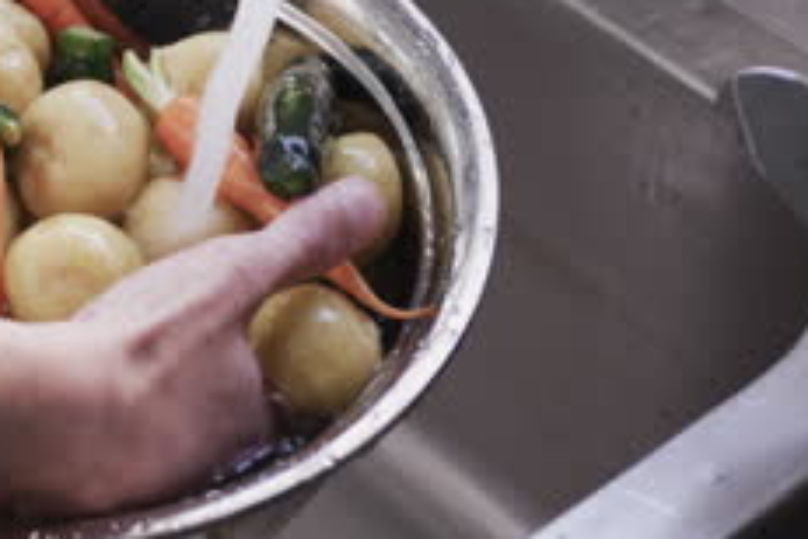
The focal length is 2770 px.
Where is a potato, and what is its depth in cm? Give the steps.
Location: (208, 54)
Edge pixels: (162, 64), (309, 54)
Size in pixels = √((309 - 162)² + (64 - 54)²) = 147 px
Actual size ≈ 5.3 cm
Distance from the camera = focal length · actual size / size in pixels = 2770 · 5.3 / 147 = 99.9 cm
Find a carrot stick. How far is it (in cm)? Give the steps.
Location: (260, 197)
Edge pixels: (162, 113), (424, 316)
Size in pixels = √((424 - 162)² + (316 - 113)²) = 331 px
Actual size ≈ 11.4 cm
Distance from the camera = focal length · actual size / size in pixels = 2770 · 11.4 / 331 = 95.4 cm
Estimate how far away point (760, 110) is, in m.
0.876
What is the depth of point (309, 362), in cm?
90.6
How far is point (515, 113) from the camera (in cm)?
110.0
